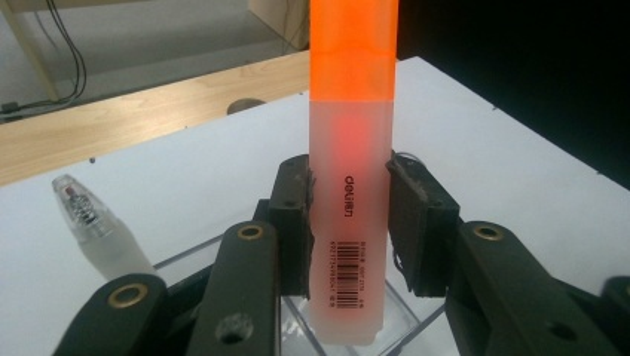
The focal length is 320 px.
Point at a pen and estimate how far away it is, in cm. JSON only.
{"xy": [110, 248], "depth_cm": 8.1}
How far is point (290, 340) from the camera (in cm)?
18.4
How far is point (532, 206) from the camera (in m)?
0.289
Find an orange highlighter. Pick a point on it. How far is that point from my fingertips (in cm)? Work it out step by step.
Where the fingertips would meet: at (342, 199), depth: about 11.4 cm
Orange highlighter: at (343, 144), depth: about 9.2 cm
Forward = object depth - fingertip depth = 9.2 - 11.4 = -2.2 cm
Right of the fingertips: about -0.1 cm
Down from the fingertips: about -1.7 cm
Straight-line distance = sqrt(forward^2 + right^2 + down^2) = sqrt((-2.2)^2 + (-0.1)^2 + (-1.7)^2) = 2.8 cm
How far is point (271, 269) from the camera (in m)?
0.061
